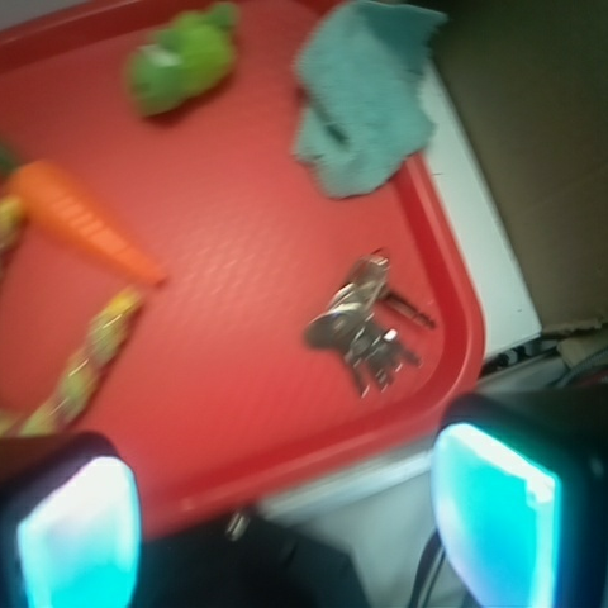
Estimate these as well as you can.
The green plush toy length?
About 6.4cm

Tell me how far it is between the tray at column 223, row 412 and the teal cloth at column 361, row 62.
About 20.4cm

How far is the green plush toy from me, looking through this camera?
About 21.4cm

